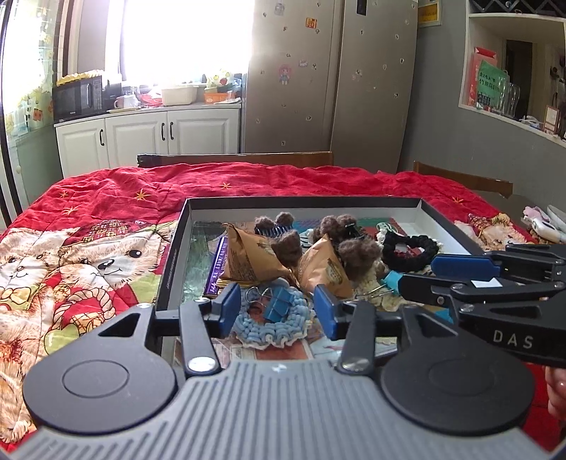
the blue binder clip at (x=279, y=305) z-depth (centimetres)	19
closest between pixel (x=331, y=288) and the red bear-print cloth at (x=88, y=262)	pixel (x=331, y=288)
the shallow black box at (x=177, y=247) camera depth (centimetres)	22
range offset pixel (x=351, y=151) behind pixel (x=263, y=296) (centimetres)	117
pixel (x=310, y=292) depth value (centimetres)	19
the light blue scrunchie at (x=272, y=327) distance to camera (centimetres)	17
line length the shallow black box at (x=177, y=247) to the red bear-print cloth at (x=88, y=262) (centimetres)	12
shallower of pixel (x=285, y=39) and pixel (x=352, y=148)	pixel (x=285, y=39)
